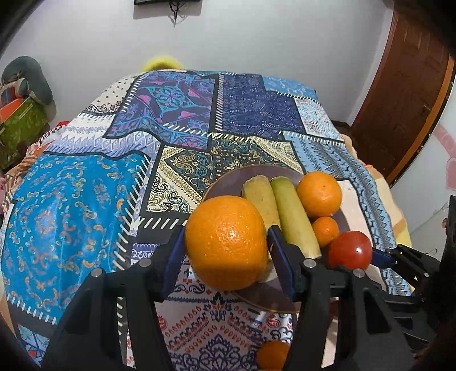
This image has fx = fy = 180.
Q1. Give me the width of the large round orange seen at (227, 243), please. Give it in cm.
A1. For the large round orange seen at (227, 243), the width is 5.2 cm.

Q2. I want to know how far the large round orange seen at (227, 243) is from the camera. Give it in cm.
A2. The scene depth at the large round orange seen at (227, 243) is 9.7 cm.

